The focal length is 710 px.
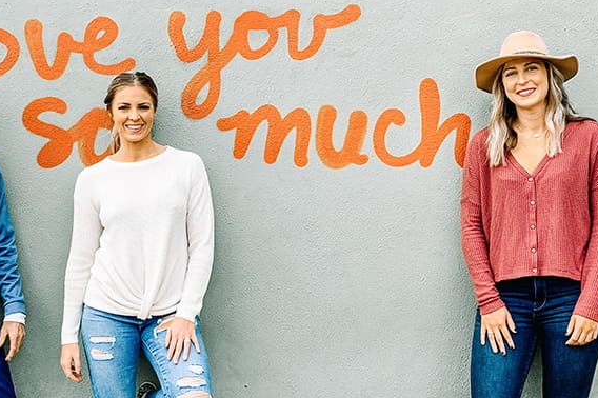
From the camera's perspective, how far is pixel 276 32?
125 inches

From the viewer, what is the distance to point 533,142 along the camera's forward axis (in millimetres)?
2939

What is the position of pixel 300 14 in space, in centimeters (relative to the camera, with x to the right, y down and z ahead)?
(0, -80, 318)

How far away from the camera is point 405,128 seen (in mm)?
3204

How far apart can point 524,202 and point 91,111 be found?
6.19ft

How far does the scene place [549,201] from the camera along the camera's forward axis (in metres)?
2.84

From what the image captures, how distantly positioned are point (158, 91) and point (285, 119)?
580mm

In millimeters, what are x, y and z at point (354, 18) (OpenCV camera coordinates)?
(235, -780, 3176)

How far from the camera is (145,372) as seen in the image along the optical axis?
318 centimetres

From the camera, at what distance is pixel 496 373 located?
9.50 ft

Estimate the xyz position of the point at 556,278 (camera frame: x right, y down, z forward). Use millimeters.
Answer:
(1005, 314, 2861)

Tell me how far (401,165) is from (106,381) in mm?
1565

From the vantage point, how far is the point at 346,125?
320 cm

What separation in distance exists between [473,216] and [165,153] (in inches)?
50.9

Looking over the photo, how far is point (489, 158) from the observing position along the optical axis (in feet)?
9.68

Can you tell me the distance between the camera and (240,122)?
3.18 meters

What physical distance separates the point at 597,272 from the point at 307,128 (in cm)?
131

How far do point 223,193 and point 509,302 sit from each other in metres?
1.29
